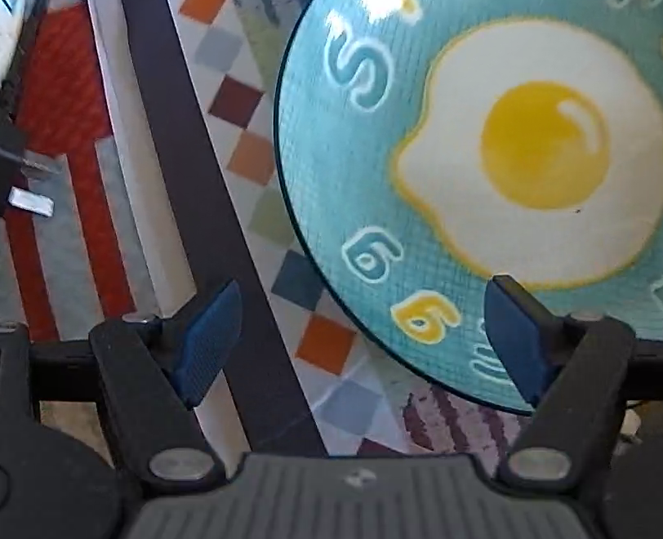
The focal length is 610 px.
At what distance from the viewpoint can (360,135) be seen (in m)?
0.216

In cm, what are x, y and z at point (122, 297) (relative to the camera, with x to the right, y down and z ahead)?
(-7.8, 1.3, 22.0)

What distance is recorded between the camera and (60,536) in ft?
0.174

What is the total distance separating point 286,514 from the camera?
59mm

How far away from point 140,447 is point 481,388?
133mm

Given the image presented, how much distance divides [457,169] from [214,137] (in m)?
0.093

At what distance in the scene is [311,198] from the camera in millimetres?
198

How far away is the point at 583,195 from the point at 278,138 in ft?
0.387

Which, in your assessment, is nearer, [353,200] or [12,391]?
[12,391]

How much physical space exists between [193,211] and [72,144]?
0.061 m

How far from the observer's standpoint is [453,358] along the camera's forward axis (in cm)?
19.1

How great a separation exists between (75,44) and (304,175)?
0.126m

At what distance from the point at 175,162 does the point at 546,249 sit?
0.471 feet

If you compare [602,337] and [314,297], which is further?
[314,297]

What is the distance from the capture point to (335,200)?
204 millimetres

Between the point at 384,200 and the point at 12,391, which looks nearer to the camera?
the point at 12,391

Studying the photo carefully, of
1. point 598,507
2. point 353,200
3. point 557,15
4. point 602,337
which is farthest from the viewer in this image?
point 557,15

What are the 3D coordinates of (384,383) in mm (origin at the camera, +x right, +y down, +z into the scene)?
(18, 41, 215)

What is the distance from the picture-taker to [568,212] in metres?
0.218

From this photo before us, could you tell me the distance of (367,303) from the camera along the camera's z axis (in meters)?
0.193

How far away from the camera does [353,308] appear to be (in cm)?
18.7

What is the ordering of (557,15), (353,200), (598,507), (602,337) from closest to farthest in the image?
(598,507) → (602,337) → (353,200) → (557,15)

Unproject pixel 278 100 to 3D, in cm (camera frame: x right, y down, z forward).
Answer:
(-1.8, -5.6, 19.7)
